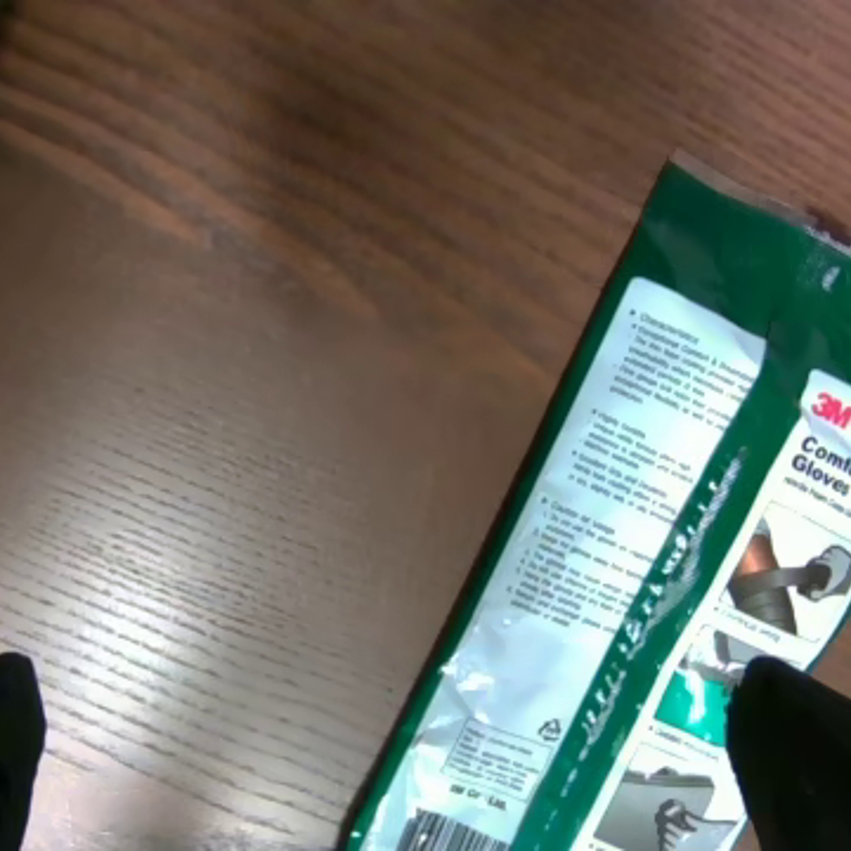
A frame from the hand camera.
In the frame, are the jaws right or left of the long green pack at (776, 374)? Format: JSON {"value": "left"}
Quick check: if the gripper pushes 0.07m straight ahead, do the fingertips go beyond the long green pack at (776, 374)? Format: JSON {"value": false}
